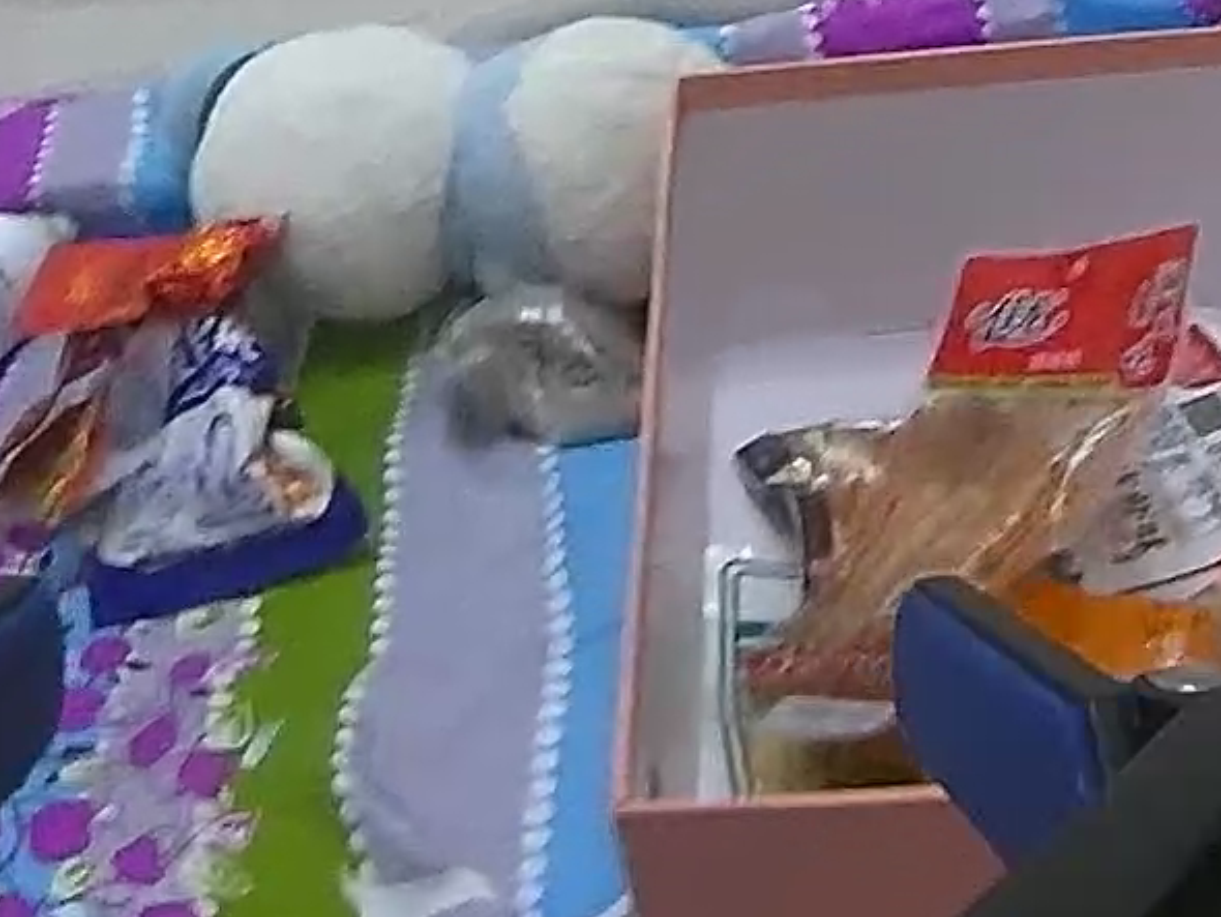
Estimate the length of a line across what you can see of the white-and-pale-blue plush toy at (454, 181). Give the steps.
Physical size ≈ 9.5 cm
Opposite edges: (450, 47), (458, 281)
Size in pixels = sqrt((458 - 450)^2 + (281 - 47)^2) = 234 px
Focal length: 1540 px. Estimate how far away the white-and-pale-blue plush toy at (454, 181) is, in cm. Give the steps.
Distance from the camera = focal length * physical size / size in pixels = 1540 * 9.5 / 234 = 62.5 cm
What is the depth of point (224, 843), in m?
0.42
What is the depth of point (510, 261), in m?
0.59
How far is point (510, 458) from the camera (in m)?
0.55
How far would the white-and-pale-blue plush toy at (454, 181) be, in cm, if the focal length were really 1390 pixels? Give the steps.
Distance from the camera = focal length * physical size / size in pixels = 1390 * 9.5 / 234 = 56.4 cm
